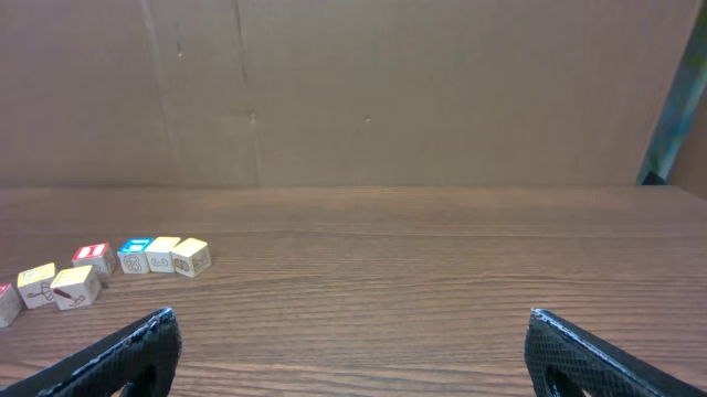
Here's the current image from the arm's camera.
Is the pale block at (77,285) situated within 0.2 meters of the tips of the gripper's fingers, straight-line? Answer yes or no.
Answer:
no
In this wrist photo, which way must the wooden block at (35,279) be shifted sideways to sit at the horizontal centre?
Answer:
right
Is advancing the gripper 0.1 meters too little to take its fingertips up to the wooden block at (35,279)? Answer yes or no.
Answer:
yes
